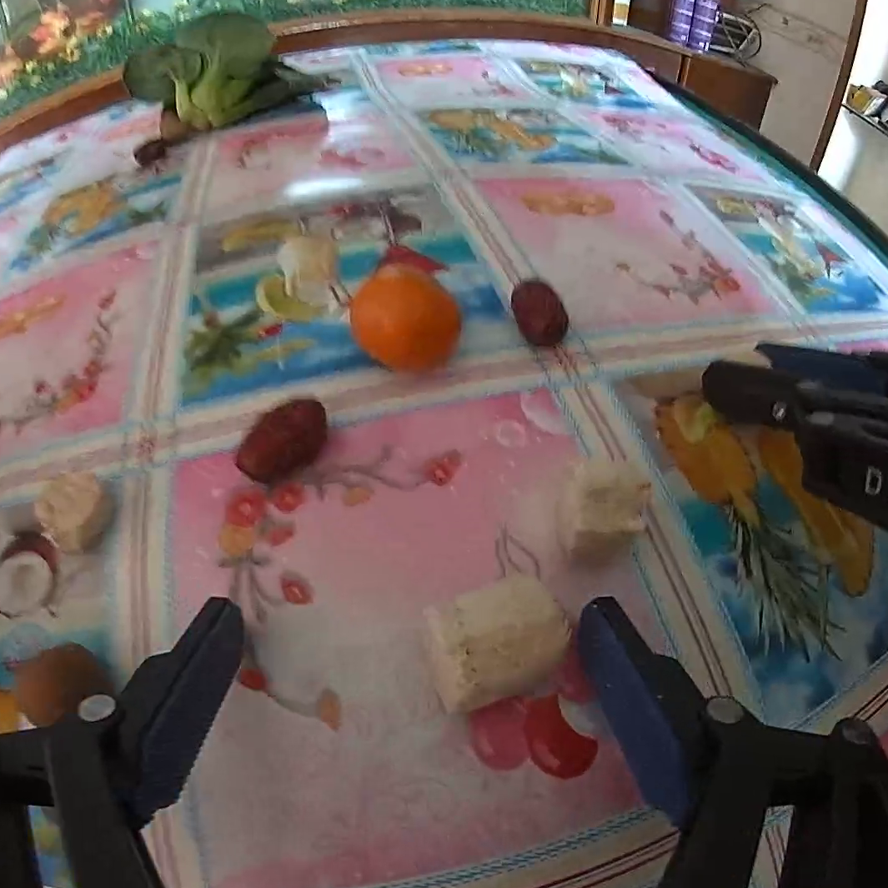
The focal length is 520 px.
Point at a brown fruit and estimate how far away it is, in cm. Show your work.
Position in the image: (287, 438)
Edge pixels: (237, 465), (326, 417)
Apparent span = √((326 - 237)² + (465 - 417)²) = 101 px
Physical span ≈ 2.9 cm
Distance = focal length × physical span / apparent span = 520 × 2.9 / 101 = 14.9 cm
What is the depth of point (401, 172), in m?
0.25
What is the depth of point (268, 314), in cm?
18.8
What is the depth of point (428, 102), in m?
0.33
